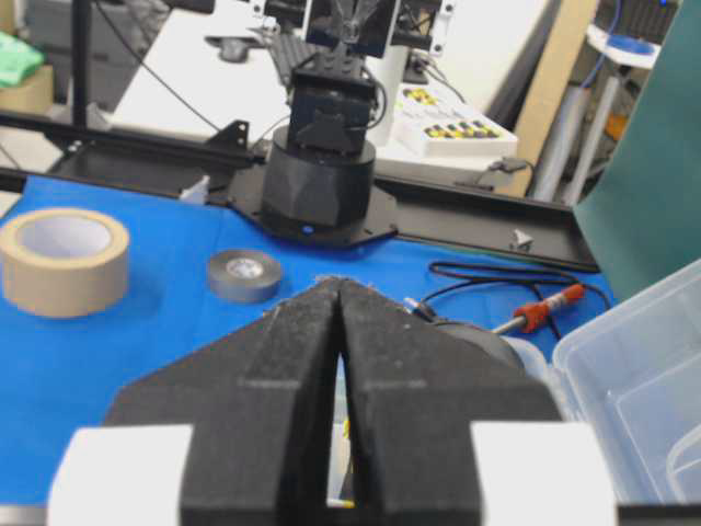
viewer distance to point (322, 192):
0.72m
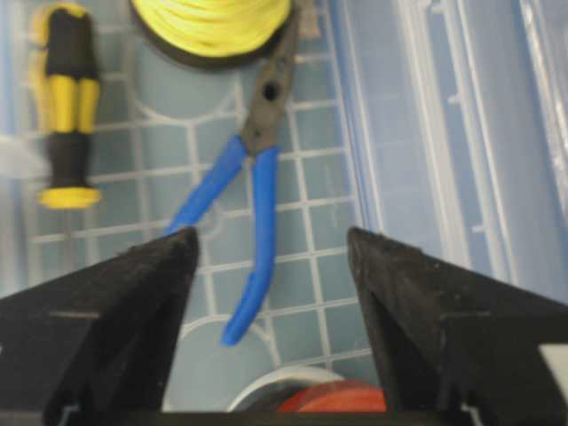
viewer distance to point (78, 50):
0.26m
